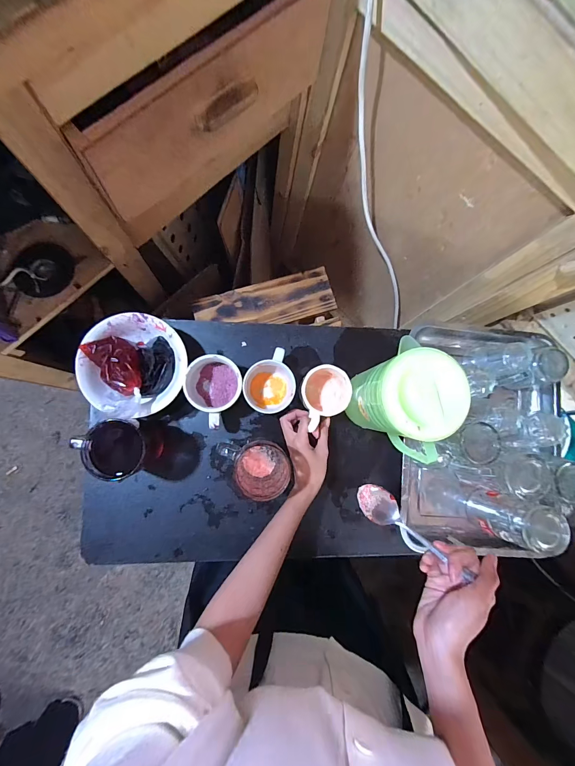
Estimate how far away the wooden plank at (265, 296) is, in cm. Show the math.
Edge pixels: (196, 320), (330, 287)
True size: about 29.2 cm
Apparent size = sqrt((330 - 196)^2 + (320 - 287)^2) = 138 px
Focal length: about 320 px
Distance from the camera = focal length * true size / apparent size = 320 * 29.2 / 138 = 67.7 cm
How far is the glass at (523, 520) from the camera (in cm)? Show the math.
Edge pixels: (463, 504), (570, 539)
True size: about 17.8 cm
Apparent size = sqrt((570 - 463)^2 + (539 - 504)^2) = 113 px
Distance from the camera = focal length * true size / apparent size = 320 * 17.8 / 113 = 50.4 cm
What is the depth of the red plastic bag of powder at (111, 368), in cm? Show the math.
Edge pixels: (98, 339), (138, 391)
True size: about 9.7 cm
Apparent size = sqrt((138 - 98)^2 + (391 - 339)^2) = 66 px
Distance from the camera = focal length * true size / apparent size = 320 * 9.7 / 66 = 47.0 cm
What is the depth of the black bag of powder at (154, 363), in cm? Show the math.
Edge pixels: (155, 337), (158, 395)
True size: about 8.7 cm
Apparent size = sqrt((158 - 155)^2 + (395 - 337)^2) = 58 px
Distance from the camera = focal length * true size / apparent size = 320 * 8.7 / 58 = 48.0 cm
